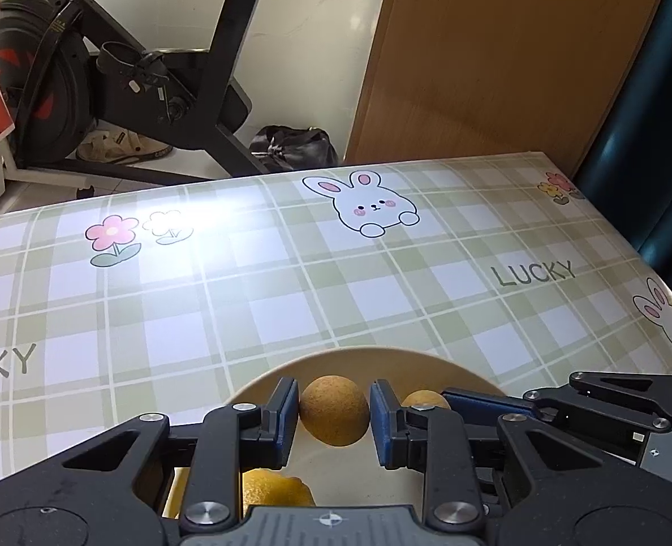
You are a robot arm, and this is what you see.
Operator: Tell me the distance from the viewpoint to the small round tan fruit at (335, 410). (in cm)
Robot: 14.1 centimetres
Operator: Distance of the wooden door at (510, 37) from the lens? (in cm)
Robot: 39.7 centimetres
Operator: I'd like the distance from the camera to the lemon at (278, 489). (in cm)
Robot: 13.4 centimetres
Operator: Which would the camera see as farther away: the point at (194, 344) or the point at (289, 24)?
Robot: The point at (289, 24)
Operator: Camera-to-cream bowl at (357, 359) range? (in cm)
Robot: 20.8 centimetres
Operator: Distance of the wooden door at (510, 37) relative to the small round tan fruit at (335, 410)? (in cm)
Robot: 45.3 centimetres
